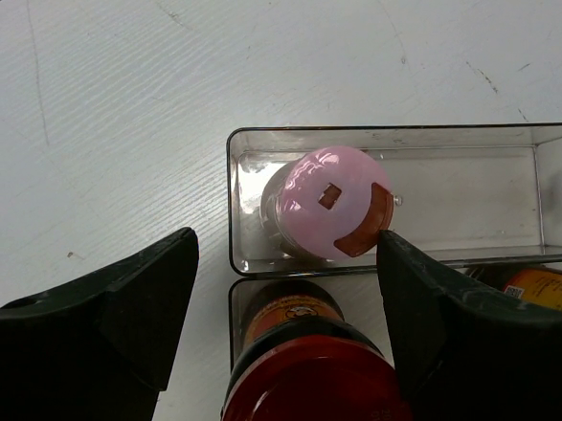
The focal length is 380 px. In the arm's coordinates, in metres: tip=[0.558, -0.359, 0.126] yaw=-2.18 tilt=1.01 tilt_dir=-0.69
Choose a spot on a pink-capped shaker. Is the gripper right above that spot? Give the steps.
Pink-capped shaker: pixel (326, 208)
Where the gripper would land: (285, 237)
Error right in the image ≈ 0.016 m
Error up in the image ≈ 0.011 m
Image right, in the arm's axes = (cos(yaw), sin(yaw)) = (cos(-2.18), sin(-2.18)) = (-0.572, -0.820)
Image up, in the arm's axes = (-sin(yaw), cos(yaw)) = (0.820, -0.572)
Move = error right · image right + error up · image up = 0.016 · (-0.572, -0.820) + 0.011 · (0.820, -0.572) = (0.000, -0.019) m
New position = tip + move = (0.558, -0.359) + (0.000, -0.019) = (0.558, -0.378) m
Distance to move = √(0.000² + (-0.019)²) = 0.019 m
Lined up (within 0.02 m)? 0.019 < 0.02, so yes
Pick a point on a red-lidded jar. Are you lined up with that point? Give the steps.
Red-lidded jar: pixel (304, 367)
Where the gripper would land: (285, 237)
Error right in the image ≈ 0.004 m
Error up in the image ≈ -0.041 m
Image right, in the arm's axes = (cos(yaw), sin(yaw)) = (cos(-2.18), sin(-2.18)) = (-0.572, -0.820)
Image up, in the arm's axes = (-sin(yaw), cos(yaw)) = (0.820, -0.572)
Move = error right · image right + error up · image up = 0.004 · (-0.572, -0.820) + (-0.041) · (0.820, -0.572) = (-0.036, 0.020) m
New position = tip + move = (0.558, -0.359) + (-0.036, 0.020) = (0.522, -0.339) m
Distance to move = √((-0.036)² + 0.020²) = 0.041 m
Lined up (within 0.02 m)? 0.041 ≥ 0.02, so no
